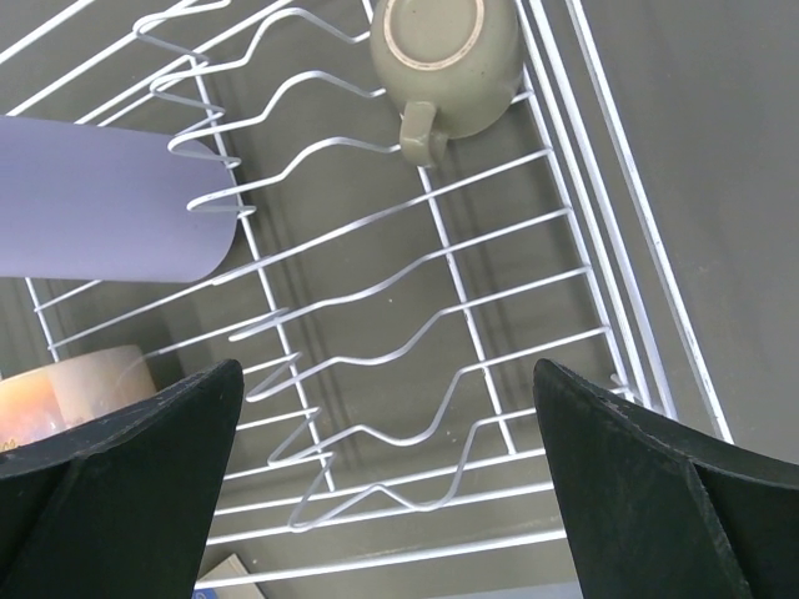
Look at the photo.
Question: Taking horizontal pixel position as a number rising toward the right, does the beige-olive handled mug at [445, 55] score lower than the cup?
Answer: No

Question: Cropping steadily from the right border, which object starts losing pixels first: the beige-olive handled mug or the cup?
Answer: The beige-olive handled mug

